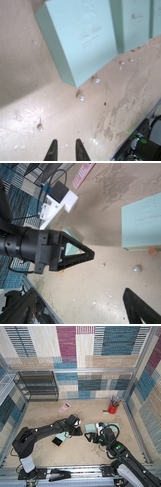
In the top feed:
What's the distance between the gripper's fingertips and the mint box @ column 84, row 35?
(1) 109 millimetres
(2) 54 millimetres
(1)
